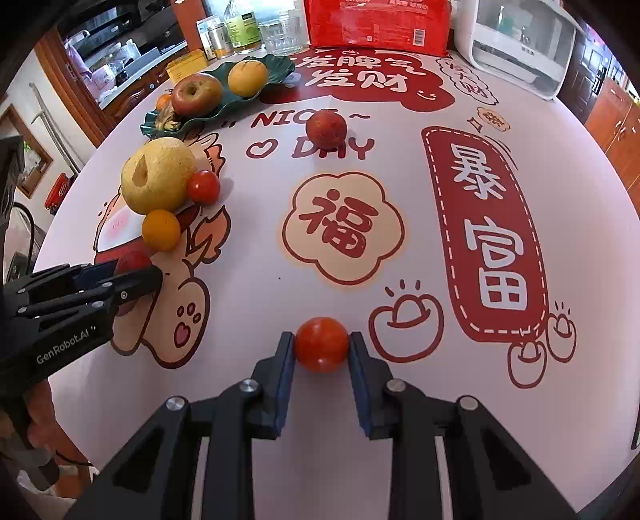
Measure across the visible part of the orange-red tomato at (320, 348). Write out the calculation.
Real span ≈ 2.8 cm
Edge pixels: (317, 373), (325, 317)
Span in the image = √((325 − 317)² + (373 − 317)²) = 57 px
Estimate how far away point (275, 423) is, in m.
0.066
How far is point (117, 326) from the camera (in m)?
0.147
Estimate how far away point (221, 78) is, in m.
0.292
